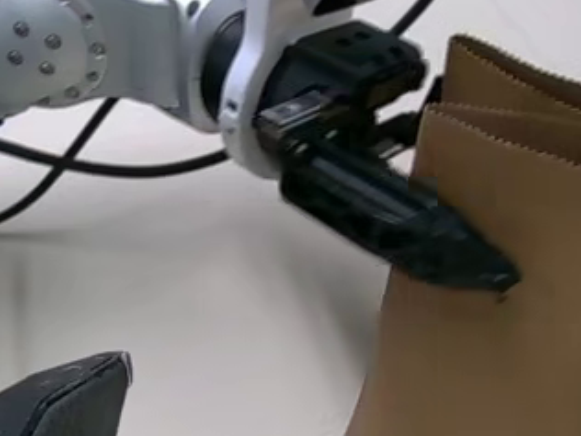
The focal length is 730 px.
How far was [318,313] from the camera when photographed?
1.144ft

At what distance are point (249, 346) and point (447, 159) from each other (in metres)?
0.17

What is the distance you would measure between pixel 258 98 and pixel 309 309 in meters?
0.13

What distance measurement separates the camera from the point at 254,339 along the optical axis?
339 mm

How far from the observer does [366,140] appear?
0.841 feet

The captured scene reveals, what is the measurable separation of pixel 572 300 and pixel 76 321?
0.24 meters

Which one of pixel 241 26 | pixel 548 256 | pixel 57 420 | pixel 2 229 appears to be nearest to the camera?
pixel 57 420

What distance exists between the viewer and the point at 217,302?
35.4 centimetres

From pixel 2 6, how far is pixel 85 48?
32 millimetres

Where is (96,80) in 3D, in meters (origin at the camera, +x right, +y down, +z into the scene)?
(-0.076, -0.053, 0.293)

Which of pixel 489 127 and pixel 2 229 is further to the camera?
pixel 2 229

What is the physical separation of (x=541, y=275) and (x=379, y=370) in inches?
3.09

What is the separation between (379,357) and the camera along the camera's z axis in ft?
0.83

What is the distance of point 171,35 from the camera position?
0.917 feet

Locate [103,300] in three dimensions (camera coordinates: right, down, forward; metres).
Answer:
(-0.092, 0.041, 0.357)

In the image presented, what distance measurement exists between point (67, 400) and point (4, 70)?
239 mm

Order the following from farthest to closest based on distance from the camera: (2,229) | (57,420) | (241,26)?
(2,229), (241,26), (57,420)

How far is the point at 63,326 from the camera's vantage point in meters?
0.35

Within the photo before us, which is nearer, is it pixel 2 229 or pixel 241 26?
pixel 241 26

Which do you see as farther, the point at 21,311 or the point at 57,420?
the point at 21,311

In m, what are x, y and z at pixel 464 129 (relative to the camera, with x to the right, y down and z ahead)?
(0.047, -0.023, 0.196)

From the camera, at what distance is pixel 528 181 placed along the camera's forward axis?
0.19 metres

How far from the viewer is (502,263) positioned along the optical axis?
0.20 meters
